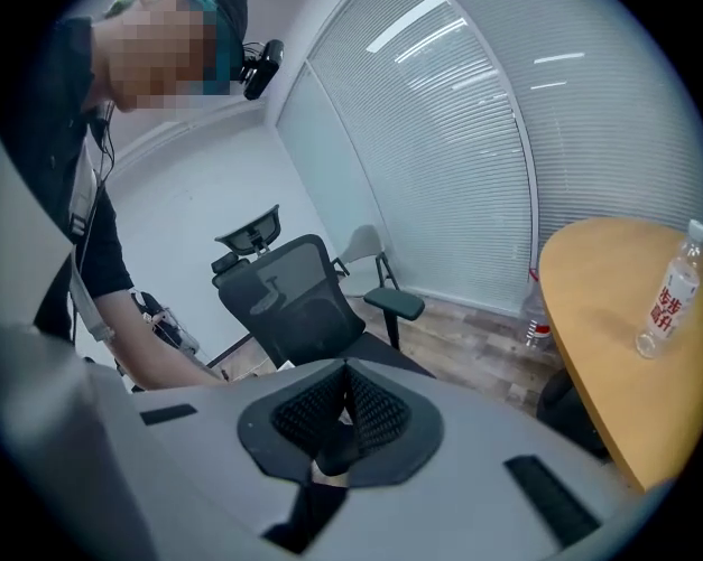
Question: Ranking the point at 422,335 and the point at 438,363 by distance from the camera, which comes out farther? Answer in a sentence.
Answer: The point at 422,335 is deeper.

Question: Give the depth of the point at 379,235 relative to the camera. (Unit: inches) Tell me briefly.
Answer: 54.5 in, roughly.

Question: how far away is the point at 279,156 from the camera in this shot
(Unit: inches) Tell me briefly.
Answer: Roughly 78.1 in.

Question: Depth check: is the point at 481,319 in front of the point at 438,166 from the camera's point of view?
Answer: Nope.

Question: how far away is the point at 462,382 from the camera in this shot
(Unit: inches) Tell me briefly.
Answer: Approximately 31.5 in.

Question: What is the direct line distance between the point at 481,319 and the point at 279,156 in inches? Tell me briefly.
Answer: Approximately 118.5 in.

Question: How much is the distance from the point at 462,382 to the point at 422,335 in inches? Answer in a sentence.
Answer: It comes to 18.3 in.

